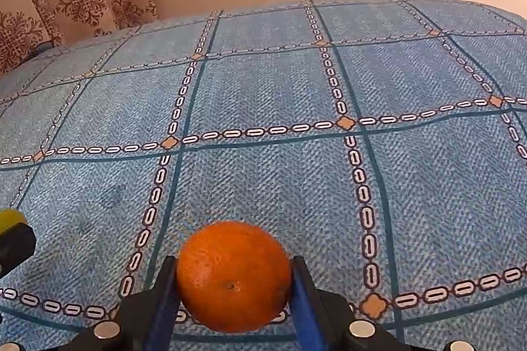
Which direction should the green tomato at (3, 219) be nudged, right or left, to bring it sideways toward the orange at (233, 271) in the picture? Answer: Right
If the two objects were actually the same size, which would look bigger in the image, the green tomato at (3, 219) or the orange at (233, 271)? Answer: The orange
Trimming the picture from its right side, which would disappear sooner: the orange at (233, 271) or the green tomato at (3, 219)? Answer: The orange
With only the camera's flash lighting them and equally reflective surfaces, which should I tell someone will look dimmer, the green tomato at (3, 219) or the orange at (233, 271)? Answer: The green tomato
